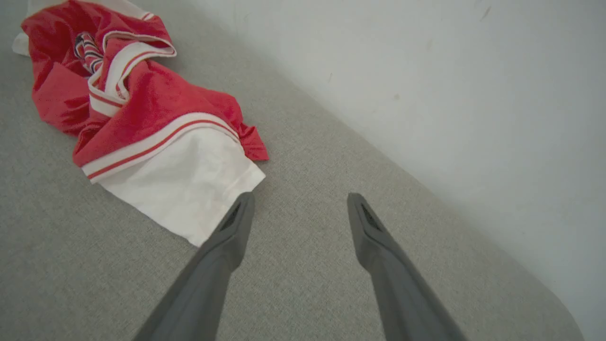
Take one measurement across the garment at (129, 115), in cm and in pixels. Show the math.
True size ≈ 12.3 cm
Edges: (77, 165), (175, 73)
Size in pixels = √((175 − 77)² + (165 − 73)²) = 134 px
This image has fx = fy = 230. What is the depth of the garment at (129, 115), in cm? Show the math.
Depth = focal length × true size ÷ size in pixels = 230 × 12.3 ÷ 134 = 21.1 cm
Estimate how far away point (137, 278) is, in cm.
18.4
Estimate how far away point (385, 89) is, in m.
0.40
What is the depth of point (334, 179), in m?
0.30
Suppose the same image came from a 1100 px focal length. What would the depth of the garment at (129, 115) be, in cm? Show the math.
Depth = focal length × true size ÷ size in pixels = 1100 × 12.3 ÷ 134 = 101.0 cm
